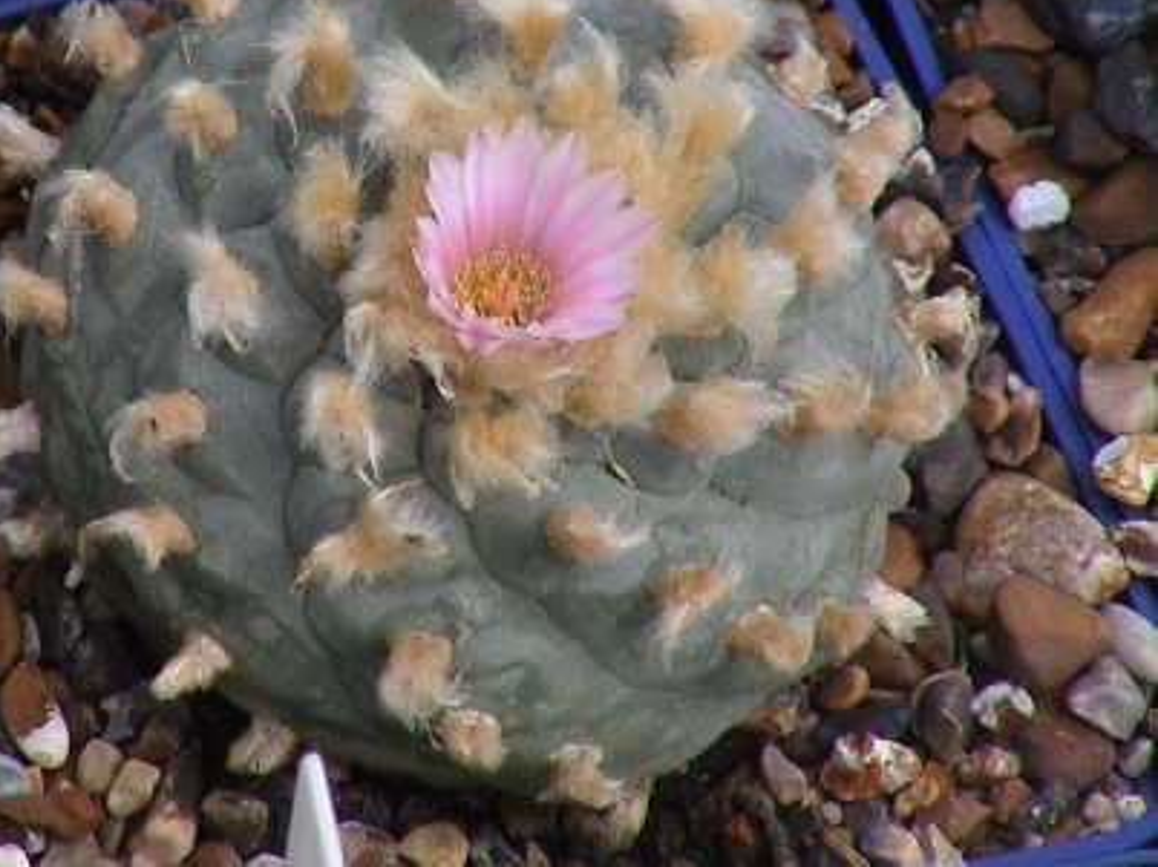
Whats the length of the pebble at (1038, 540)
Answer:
0.7 in.
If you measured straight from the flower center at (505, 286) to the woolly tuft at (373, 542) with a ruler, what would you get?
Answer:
0.9 in.
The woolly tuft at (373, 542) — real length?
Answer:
0.5 in.
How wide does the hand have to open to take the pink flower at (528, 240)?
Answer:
0.8 in.
